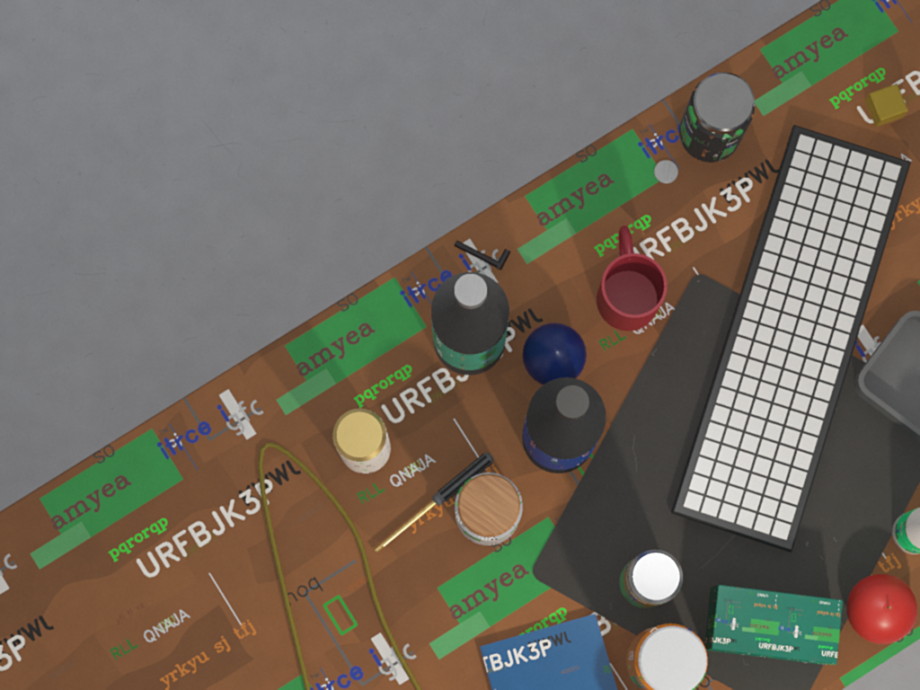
<question>Distance of the bottle seen at column 470, row 322 relative to the jar seen at column 488, row 508? Round it.</question>
<answer>Roughly 0.2 meters.</answer>
<question>Measure the straight-line distance from the point at column 801, row 131 to the box seen at column 774, row 624. Round it.</question>
<answer>Close to 0.5 meters.</answer>
<question>Is the jar seen at column 488, row 508 in excess of 4.2 meters from the lens?</question>
<answer>nope</answer>
<question>Check whether the distance from the camera to the bottle seen at column 470, row 322 is below 1.3 meters.</question>
<answer>nope</answer>
<question>What depth does the camera see the point at column 801, row 131 at? Round it.</question>
<answer>Approximately 2.3 meters.</answer>
<question>Quick one: depth of the box seen at column 774, row 624? Round it.</question>
<answer>2.2 meters.</answer>
